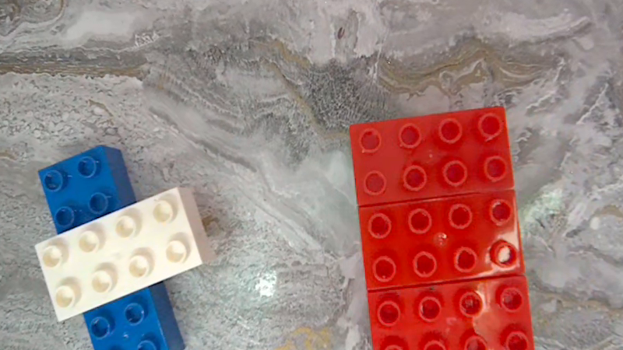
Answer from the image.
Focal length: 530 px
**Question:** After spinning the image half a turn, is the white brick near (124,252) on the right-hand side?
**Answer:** yes

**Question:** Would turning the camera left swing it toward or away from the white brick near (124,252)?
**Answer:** toward

